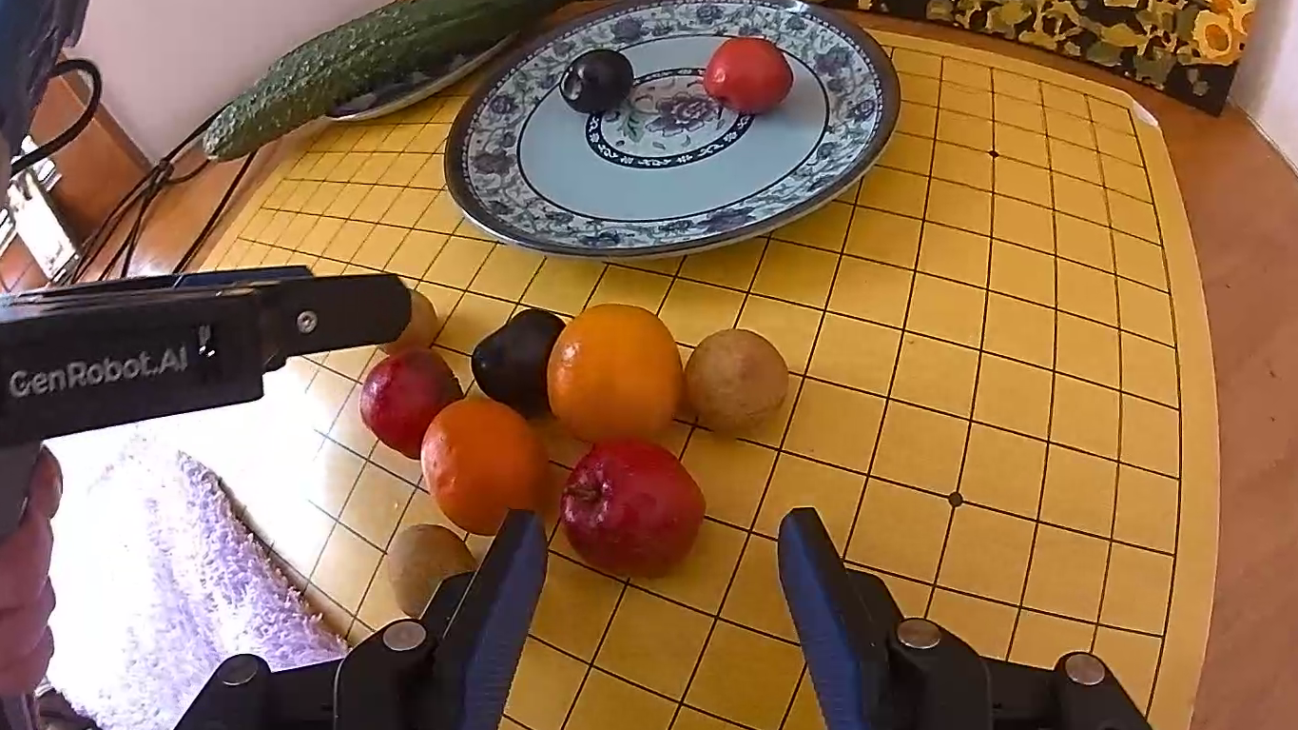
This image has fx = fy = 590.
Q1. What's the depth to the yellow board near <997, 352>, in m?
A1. ~0.146 m

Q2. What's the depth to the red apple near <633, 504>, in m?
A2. ~0.117 m

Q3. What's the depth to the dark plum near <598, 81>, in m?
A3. ~0.204 m

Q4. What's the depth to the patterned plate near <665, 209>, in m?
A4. ~0.187 m

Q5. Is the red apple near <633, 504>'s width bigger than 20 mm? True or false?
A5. true

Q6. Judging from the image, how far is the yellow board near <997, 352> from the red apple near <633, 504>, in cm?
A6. ~10.9 cm

